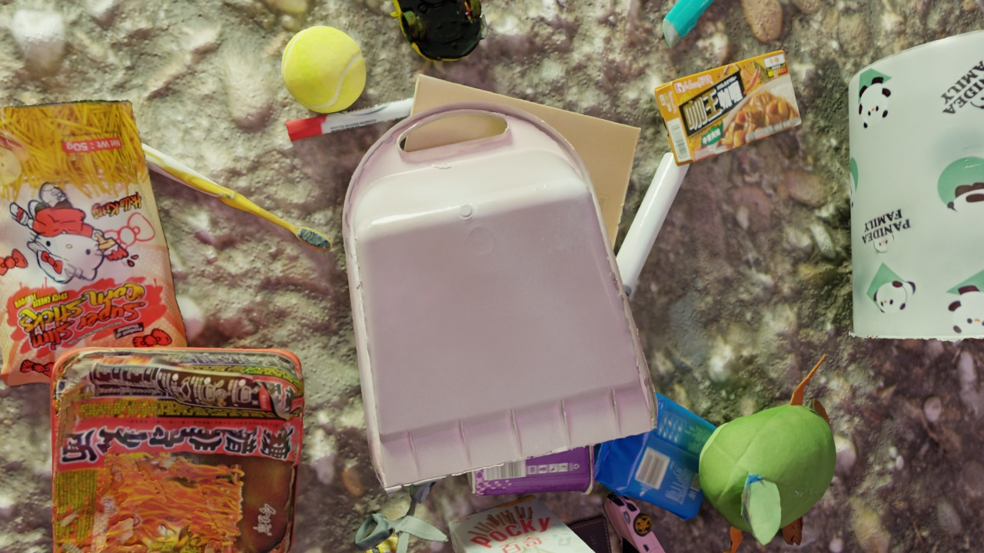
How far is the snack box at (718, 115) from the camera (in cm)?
66.2
